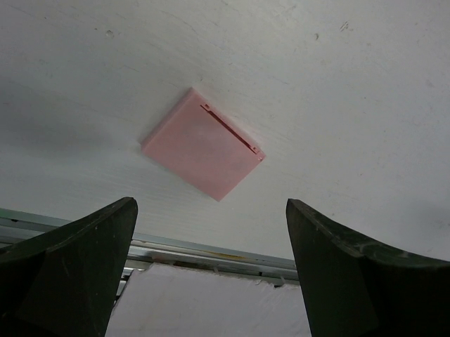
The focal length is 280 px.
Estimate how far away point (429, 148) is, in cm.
26.2
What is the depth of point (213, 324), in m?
0.336
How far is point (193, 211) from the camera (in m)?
0.227
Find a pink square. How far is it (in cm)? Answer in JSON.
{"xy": [199, 144], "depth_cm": 18.4}
